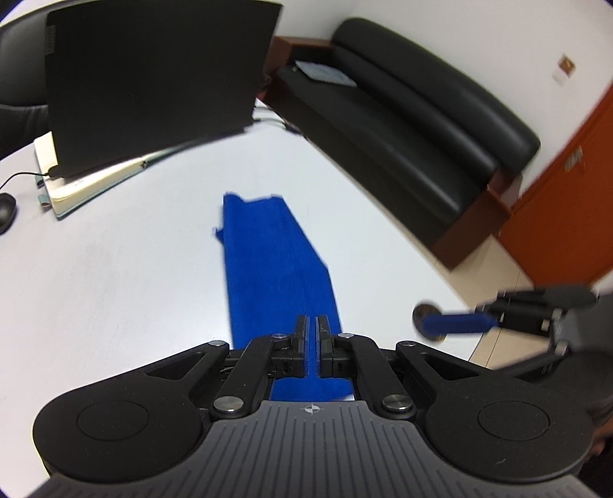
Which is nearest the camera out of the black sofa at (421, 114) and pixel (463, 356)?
Pixel (463, 356)
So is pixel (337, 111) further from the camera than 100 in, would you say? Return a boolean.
False
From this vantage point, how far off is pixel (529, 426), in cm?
4.2 cm
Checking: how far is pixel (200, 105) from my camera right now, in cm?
33.4 cm
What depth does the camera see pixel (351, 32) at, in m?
1.687 m
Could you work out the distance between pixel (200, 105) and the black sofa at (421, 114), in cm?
163.2 cm
